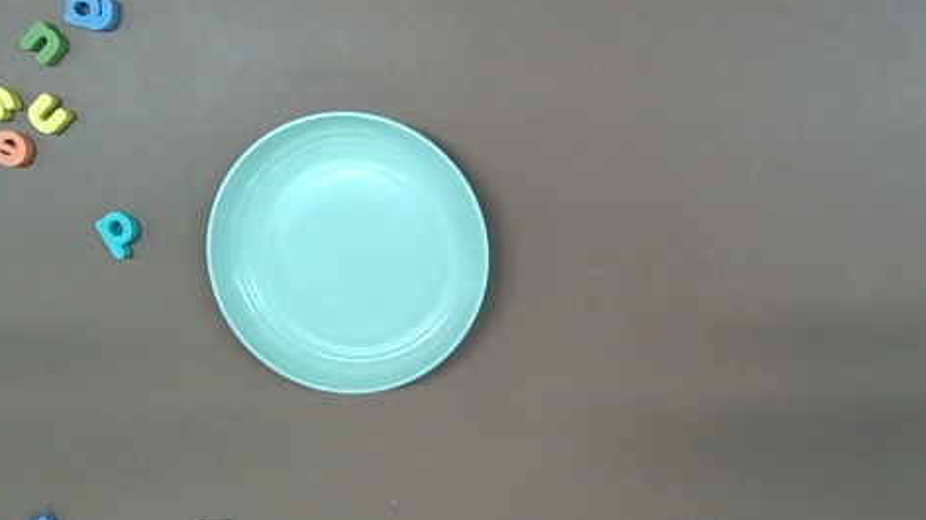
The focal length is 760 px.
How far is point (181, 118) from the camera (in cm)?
54.1
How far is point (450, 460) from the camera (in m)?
0.572
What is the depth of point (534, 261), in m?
0.549
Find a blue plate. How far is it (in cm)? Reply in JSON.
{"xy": [346, 240], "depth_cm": 54.4}
